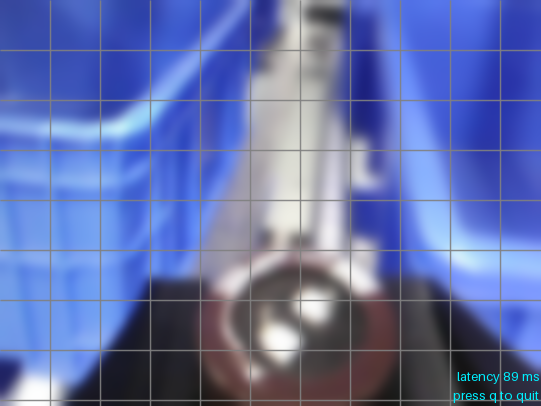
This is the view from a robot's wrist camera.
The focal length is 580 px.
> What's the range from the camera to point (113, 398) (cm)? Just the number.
8.1
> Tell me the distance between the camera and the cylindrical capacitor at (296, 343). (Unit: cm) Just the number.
8.5
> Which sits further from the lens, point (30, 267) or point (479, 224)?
point (479, 224)
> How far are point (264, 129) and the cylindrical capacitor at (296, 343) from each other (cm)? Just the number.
56.5
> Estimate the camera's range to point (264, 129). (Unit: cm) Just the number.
64.1
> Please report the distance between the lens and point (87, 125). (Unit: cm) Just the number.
27.2
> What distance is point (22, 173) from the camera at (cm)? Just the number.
28.5
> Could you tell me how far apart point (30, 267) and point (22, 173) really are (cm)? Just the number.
5.9
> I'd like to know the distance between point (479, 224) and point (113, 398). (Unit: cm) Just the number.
49.4
